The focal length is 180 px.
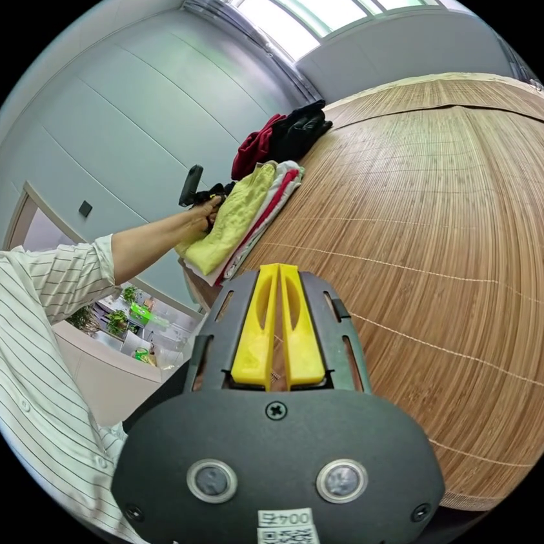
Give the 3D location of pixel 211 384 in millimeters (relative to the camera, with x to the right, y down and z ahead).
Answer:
(-23, 41, 57)

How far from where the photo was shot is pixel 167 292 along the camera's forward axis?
5.499 feet

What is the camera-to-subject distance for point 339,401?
0.045m

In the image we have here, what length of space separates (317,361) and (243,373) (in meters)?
0.029

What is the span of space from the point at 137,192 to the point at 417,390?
206.4 cm

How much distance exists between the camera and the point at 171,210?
5.172 ft

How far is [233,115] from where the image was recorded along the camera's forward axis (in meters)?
1.622

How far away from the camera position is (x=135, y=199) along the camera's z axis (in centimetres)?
135.8

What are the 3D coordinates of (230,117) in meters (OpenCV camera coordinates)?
(-0.504, -1.774, 1.611)

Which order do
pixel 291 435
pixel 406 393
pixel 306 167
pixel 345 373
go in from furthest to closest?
pixel 306 167 → pixel 406 393 → pixel 345 373 → pixel 291 435

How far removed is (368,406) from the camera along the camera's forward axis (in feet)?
0.138

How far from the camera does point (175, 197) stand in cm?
157.1

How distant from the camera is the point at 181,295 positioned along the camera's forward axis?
1.760 meters

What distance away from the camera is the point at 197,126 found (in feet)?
4.822

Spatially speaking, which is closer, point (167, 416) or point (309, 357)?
point (167, 416)

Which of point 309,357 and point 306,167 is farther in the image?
point 306,167

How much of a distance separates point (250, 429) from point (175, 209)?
1.933 metres

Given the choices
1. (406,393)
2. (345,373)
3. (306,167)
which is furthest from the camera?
(306,167)

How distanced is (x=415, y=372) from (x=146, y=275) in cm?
195.7

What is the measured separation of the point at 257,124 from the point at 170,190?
133.4 cm

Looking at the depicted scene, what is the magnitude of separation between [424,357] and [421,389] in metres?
0.029

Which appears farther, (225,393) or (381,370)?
(381,370)

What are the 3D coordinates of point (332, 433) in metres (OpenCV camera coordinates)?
(0.017, 0.046, 0.037)
